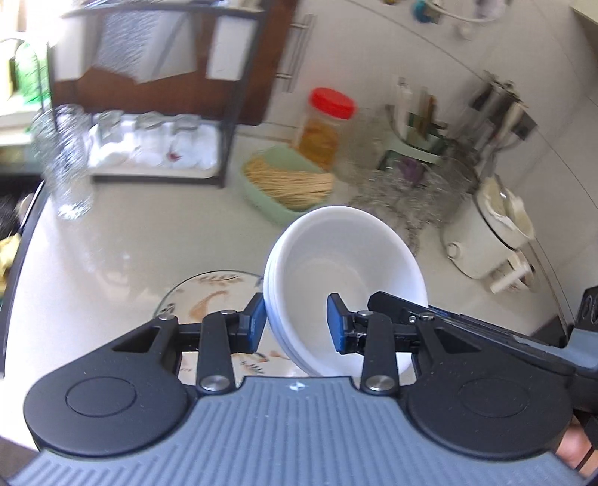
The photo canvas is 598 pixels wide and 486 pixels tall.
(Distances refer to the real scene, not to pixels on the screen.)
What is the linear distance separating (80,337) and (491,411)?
0.371 metres

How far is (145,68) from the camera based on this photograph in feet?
0.928

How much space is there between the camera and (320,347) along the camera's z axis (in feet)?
0.561

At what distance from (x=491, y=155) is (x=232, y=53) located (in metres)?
0.860

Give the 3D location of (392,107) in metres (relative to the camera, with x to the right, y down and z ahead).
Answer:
(0.190, -0.256, 0.506)

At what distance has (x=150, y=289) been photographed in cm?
31.8

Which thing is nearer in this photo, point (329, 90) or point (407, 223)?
point (329, 90)

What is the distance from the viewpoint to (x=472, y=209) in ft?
1.699

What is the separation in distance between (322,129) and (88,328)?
1.626 feet

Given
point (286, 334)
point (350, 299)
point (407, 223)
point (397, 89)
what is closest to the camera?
point (286, 334)

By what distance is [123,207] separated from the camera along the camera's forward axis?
1.224 feet

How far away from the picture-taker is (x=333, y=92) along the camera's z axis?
501 millimetres

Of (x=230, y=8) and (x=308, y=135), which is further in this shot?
(x=308, y=135)

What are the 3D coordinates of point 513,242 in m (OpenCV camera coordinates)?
(0.443, 0.017, 0.458)

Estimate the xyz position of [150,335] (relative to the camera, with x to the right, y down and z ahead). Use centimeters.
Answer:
(-5.0, 3.5, 8.2)

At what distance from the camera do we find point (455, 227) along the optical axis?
0.565 meters

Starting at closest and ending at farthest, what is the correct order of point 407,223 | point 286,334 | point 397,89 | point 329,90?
point 286,334 → point 397,89 → point 329,90 → point 407,223

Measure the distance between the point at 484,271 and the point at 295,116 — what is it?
54.7 centimetres

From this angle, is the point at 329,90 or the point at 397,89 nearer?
the point at 397,89

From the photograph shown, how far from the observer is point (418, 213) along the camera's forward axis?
21.16 inches

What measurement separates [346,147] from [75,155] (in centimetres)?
49.4

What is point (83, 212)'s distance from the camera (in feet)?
1.095

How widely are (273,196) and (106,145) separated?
0.323 m
